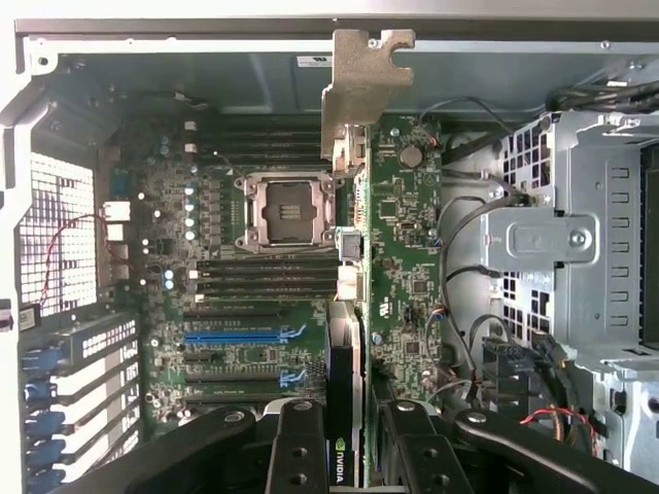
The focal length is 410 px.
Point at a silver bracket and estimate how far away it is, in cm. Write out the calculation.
Position in the image: (525, 239)
Edge pixels: (482, 239), (596, 239)
Span in pixels = 596 - 482 = 114 px
True span: about 8.8 cm
Depth = focal length * true span / span in pixels = 410 * 8.8 / 114 = 31.6 cm
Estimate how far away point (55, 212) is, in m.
0.29
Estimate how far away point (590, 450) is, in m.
0.31
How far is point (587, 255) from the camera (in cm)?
30.7
